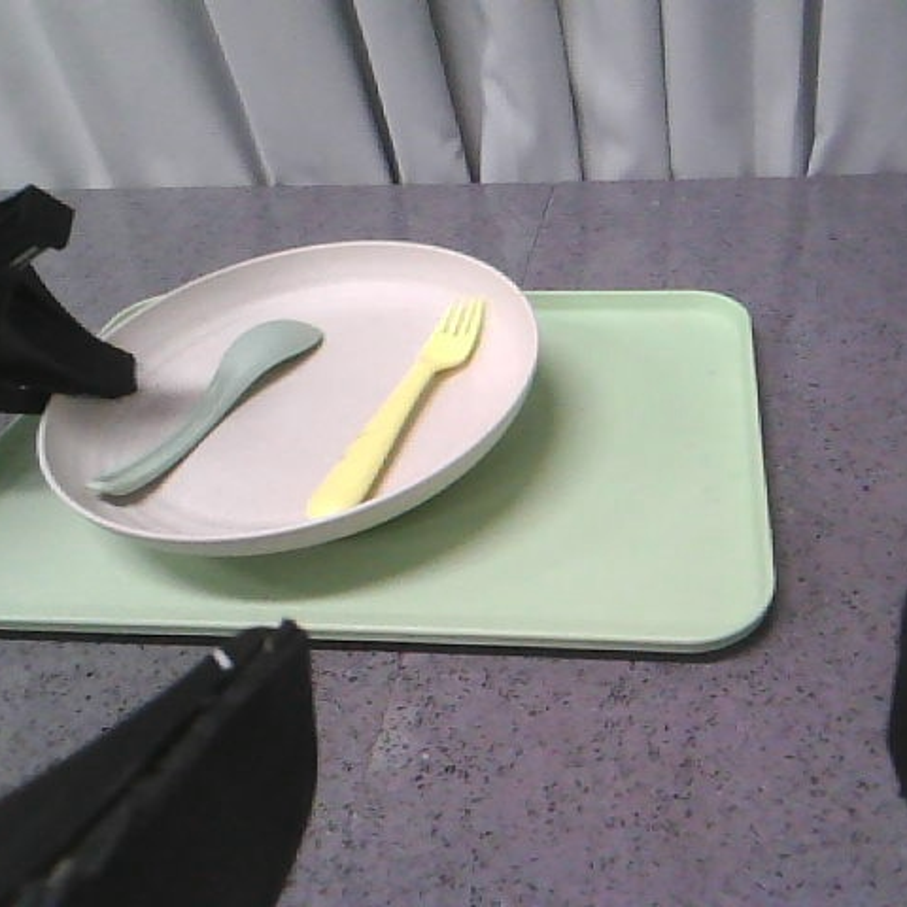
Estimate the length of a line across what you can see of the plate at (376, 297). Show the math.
Actual span ≈ 22.7 cm
Opposite edges: (41, 471), (535, 330)
Span in the image = √((535 - 41)² + (471 - 330)²) = 514 px
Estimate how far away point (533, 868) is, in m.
0.285
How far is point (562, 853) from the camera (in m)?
0.288
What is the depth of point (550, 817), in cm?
29.8
